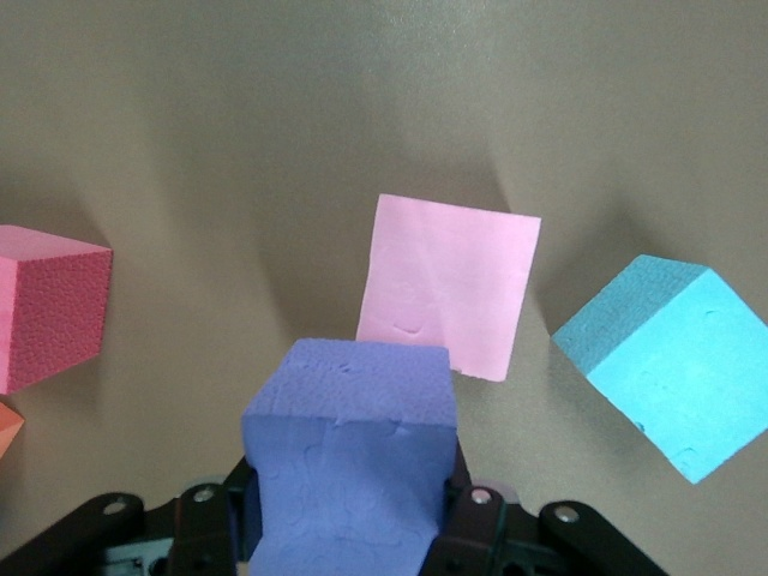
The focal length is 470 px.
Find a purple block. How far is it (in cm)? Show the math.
Position in the image: (351, 426)
Endpoints: (247, 457), (454, 457)
Span in pixels = 454 - 247 = 207 px
Actual span: about 5.6 cm
Depth = focal length * actual span / span in pixels = 470 * 5.6 / 207 = 12.7 cm
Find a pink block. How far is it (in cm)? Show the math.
Position in the image: (449, 270)
Endpoints: (368, 274), (522, 300)
Span in pixels = sqrt((522 - 368)^2 + (300 - 274)^2) = 156 px
Actual span: about 5.8 cm
Depth = focal length * actual span / span in pixels = 470 * 5.8 / 156 = 17.5 cm
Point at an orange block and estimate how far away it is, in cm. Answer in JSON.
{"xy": [12, 420], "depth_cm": 26.4}
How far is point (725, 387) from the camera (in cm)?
17.2
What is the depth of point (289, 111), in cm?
22.6
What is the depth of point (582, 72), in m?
0.212
